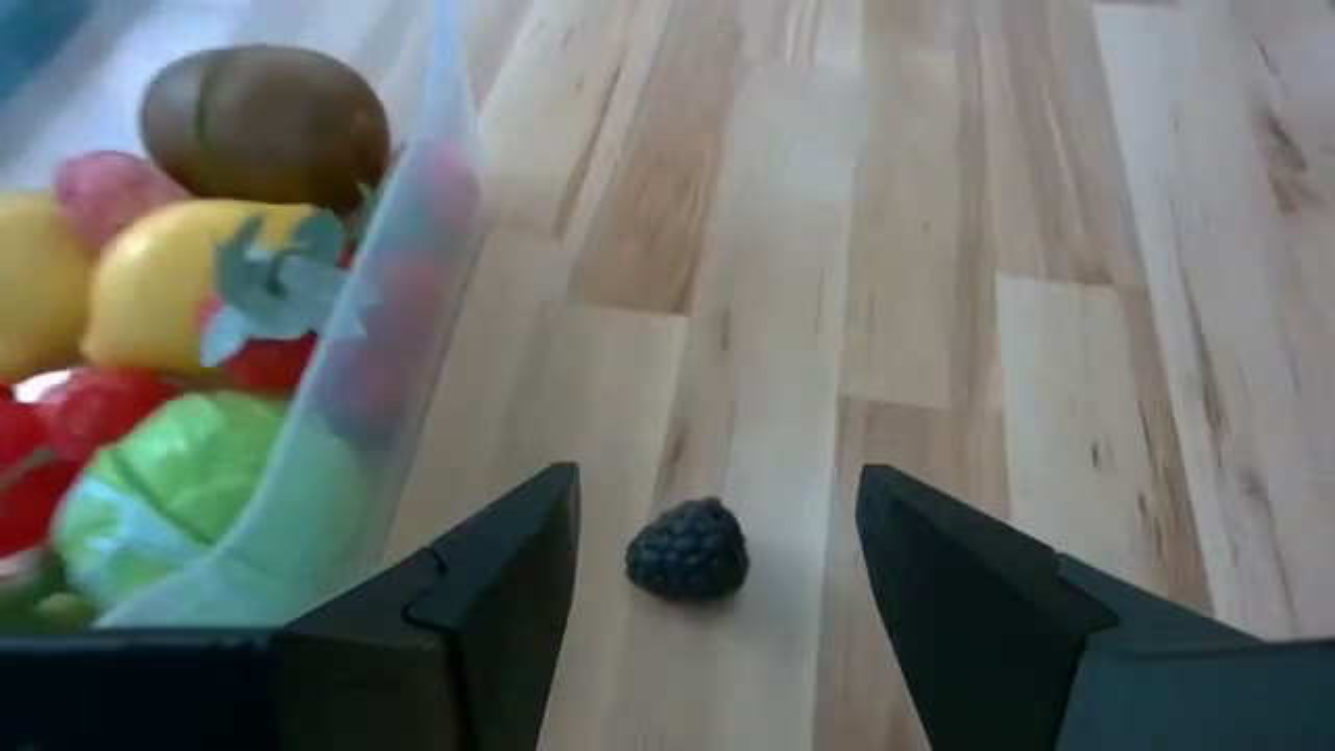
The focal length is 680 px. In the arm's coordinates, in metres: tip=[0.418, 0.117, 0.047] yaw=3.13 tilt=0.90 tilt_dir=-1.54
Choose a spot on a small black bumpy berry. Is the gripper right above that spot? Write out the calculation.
Small black bumpy berry: at (689, 562)
Going straight down, the gripper lands at: (731, 571)
Gap right in the image ~ -0.009 m
Gap up in the image ~ 0.001 m
Image right, in the arm's axes = (cos(yaw), sin(yaw)) = (cos(3.13), sin(3.13)) = (-1.000, 0.012)
Image up, in the arm's axes = (-sin(yaw), cos(yaw)) = (-0.012, -1.000)
Move = gap right * image right + gap up * image up = -0.009 * (-1.000, 0.012) + 0.001 * (-0.012, -1.000) = (0.009, -0.001) m
New position = tip + move = (0.418, 0.117) + (0.009, -0.001) = (0.427, 0.116) m
Length of the move = sqrt(0.009**2 + (-0.001)**2) = 0.009 m
Lined up (within 0.02 m)? 0.009 < 0.02, so yes
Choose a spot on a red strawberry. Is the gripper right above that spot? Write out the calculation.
Red strawberry: at (94, 407)
Going straight down, the gripper lands at: (731, 571)
Gap right in the image ~ -0.137 m
Gap up in the image ~ 0.030 m
Image right, in the arm's axes = (cos(yaw), sin(yaw)) = (cos(3.13), sin(3.13)) = (-1.000, 0.012)
Image up, in the arm's axes = (-sin(yaw), cos(yaw)) = (-0.012, -1.000)
Move = gap right * image right + gap up * image up = -0.137 * (-1.000, 0.012) + 0.030 * (-0.012, -1.000) = (0.137, -0.032) m
New position = tip + move = (0.418, 0.117) + (0.137, -0.032) = (0.555, 0.085) m
Length of the move = sqrt(0.137**2 + (-0.032)**2) = 0.141 m
Lined up (within 0.02 m)? 0.141 >= 0.02, so no
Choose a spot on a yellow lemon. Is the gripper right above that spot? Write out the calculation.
Yellow lemon: at (155, 270)
Going straight down, the gripper lands at: (731, 571)
Gap right in the image ~ -0.130 m
Gap up in the image ~ 0.062 m
Image right, in the arm's axes = (cos(yaw), sin(yaw)) = (cos(3.13), sin(3.13)) = (-1.000, 0.012)
Image up, in the arm's axes = (-sin(yaw), cos(yaw)) = (-0.012, -1.000)
Move = gap right * image right + gap up * image up = -0.130 * (-1.000, 0.012) + 0.062 * (-0.012, -1.000) = (0.129, -0.064) m
New position = tip + move = (0.418, 0.117) + (0.129, -0.064) = (0.547, 0.053) m
Length of the move = sqrt(0.129**2 + (-0.064)**2) = 0.144 m
Lined up (within 0.02 m)? 0.144 >= 0.02, so no
